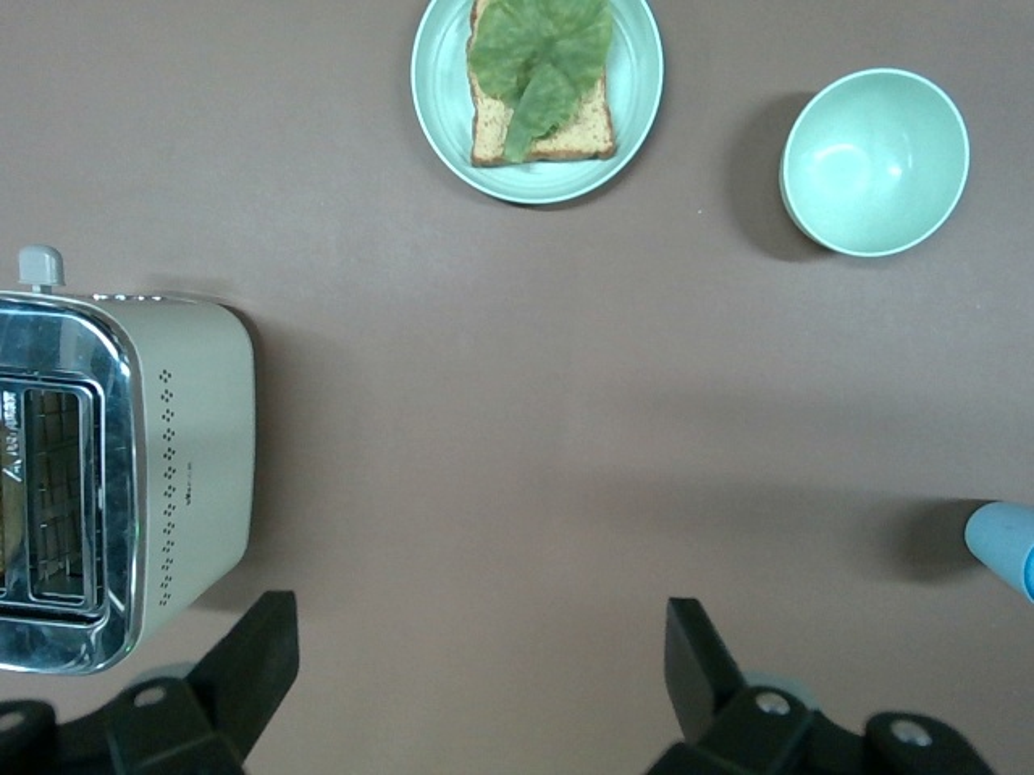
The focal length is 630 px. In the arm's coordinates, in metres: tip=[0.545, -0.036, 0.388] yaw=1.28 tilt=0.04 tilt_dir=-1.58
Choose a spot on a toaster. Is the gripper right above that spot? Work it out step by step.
Toaster: at (126, 388)
Spot straight below the gripper: (529, 420)
Gap right in the image ~ -0.245 m
Gap up in the image ~ 0.050 m
Image right, in the arm's axes = (cos(yaw), sin(yaw)) = (cos(1.28), sin(1.28)) = (0.287, 0.958)
Image up, in the arm's axes = (-sin(yaw), cos(yaw)) = (-0.958, 0.287)
Move = gap right * image right + gap up * image up = -0.245 * (0.287, 0.958) + 0.050 * (-0.958, 0.287) = (-0.118, -0.220) m
Target = tip + move = (0.545, -0.036) + (-0.118, -0.220) = (0.427, -0.256) m
Distance to move = sqrt((-0.118)**2 + (-0.220)**2) = 0.250 m
Lined up (within 0.02 m)? 0.250 >= 0.02, so no
